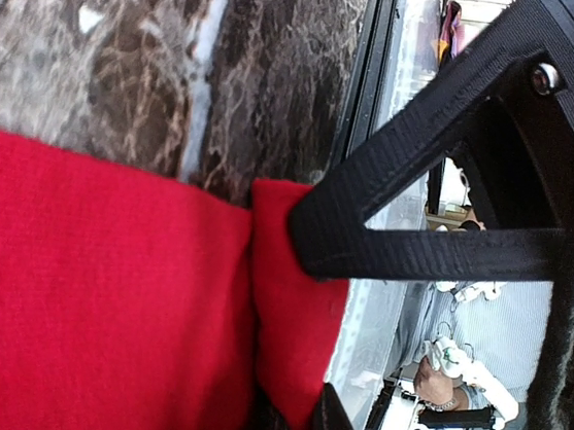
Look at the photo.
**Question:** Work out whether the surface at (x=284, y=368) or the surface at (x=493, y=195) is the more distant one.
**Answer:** Measured from the camera, the farther of the surface at (x=284, y=368) and the surface at (x=493, y=195) is the surface at (x=493, y=195).

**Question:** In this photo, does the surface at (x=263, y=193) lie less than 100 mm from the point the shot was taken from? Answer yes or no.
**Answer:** Yes

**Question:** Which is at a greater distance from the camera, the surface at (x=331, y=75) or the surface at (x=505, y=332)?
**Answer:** In this photo, of the surface at (x=331, y=75) and the surface at (x=505, y=332), the more distant one is the surface at (x=505, y=332).

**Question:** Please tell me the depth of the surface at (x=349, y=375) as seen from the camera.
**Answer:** In this image, the depth of the surface at (x=349, y=375) is roughly 237 mm.

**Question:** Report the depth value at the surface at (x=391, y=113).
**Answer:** The distance between the lens and the surface at (x=391, y=113) is 190 mm.

